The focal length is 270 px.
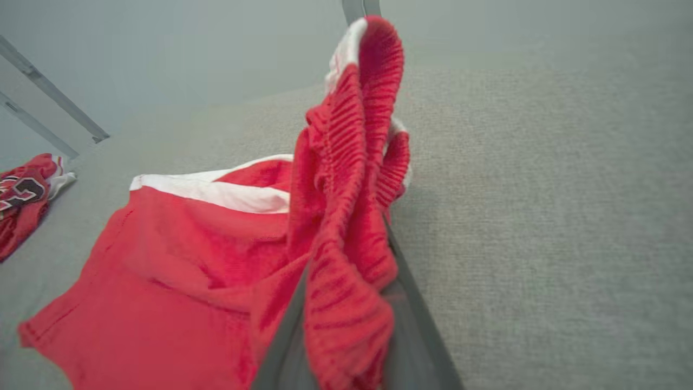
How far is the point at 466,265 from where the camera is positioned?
0.133 metres

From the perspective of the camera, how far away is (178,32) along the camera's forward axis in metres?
0.613

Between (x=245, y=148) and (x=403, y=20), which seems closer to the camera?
(x=245, y=148)

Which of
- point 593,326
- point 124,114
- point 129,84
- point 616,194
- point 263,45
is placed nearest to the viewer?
point 593,326

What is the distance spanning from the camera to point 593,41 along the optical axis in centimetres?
22.9

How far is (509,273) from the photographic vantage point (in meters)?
0.125

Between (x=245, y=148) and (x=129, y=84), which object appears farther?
(x=129, y=84)

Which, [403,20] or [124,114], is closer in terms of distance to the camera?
[403,20]

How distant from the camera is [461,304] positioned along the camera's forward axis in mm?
123

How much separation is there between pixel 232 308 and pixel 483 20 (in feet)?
2.063

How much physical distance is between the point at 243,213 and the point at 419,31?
543 mm

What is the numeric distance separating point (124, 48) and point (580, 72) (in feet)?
3.054

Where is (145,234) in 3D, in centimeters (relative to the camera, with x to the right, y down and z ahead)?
(-15.5, 3.1, 20.3)

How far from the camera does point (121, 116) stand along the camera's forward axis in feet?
2.799

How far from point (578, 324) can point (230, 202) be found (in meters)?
0.208

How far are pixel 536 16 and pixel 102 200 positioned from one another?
2.434 ft

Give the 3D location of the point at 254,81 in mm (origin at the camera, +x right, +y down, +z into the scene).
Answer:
(-236, -291, 682)

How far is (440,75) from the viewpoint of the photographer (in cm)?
26.0

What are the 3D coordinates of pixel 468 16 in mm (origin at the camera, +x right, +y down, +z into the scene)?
(236, -344, 504)

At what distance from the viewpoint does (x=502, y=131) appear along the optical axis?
0.183m

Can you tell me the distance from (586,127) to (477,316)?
0.144 m

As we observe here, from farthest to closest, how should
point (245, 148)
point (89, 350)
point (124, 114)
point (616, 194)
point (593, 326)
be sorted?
point (124, 114), point (245, 148), point (89, 350), point (616, 194), point (593, 326)

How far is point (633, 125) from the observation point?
0.157 meters
